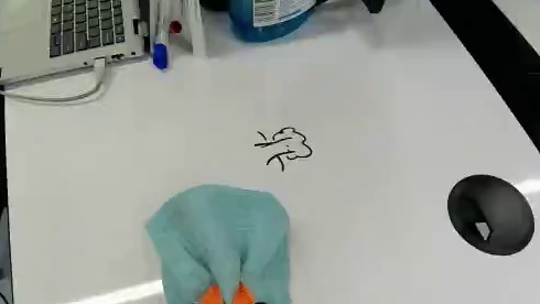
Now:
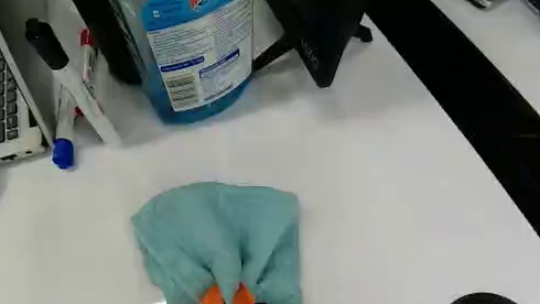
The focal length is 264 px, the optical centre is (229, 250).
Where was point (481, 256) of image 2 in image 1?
[486, 151]
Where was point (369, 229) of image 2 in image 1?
[401, 126]
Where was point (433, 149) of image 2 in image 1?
[456, 74]
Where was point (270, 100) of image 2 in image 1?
[327, 29]
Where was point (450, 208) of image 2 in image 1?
[465, 117]
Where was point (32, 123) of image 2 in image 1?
[136, 32]
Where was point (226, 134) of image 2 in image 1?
[290, 52]
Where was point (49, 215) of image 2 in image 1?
[148, 101]
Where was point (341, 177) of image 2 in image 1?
[381, 89]
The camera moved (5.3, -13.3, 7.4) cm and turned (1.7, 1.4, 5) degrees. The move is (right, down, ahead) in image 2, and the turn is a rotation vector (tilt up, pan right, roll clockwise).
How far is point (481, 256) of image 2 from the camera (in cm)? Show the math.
Match in image 1: (486, 151)
Lens distortion: too large to triangulate
Depth by eye: about 22.8 cm
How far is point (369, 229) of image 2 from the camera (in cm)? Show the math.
Match in image 1: (401, 126)
Lens distortion: small
Without the rotation = (401, 126) rotated by (-1.7, -1.4, -5) degrees = (379, 123)
Disparity in y = 123 - 229 = -106 px
Pixels from centre = 123 - 250 = -127 px
Depth = (focal length * move down - pixels from centre * move ahead) / disparity = (264 * (-13.3) - (-127) * 7.4) / (-106) = (-3511.2 - (-939.8)) / (-106) = -2571.4 / (-106) = 24.3 cm
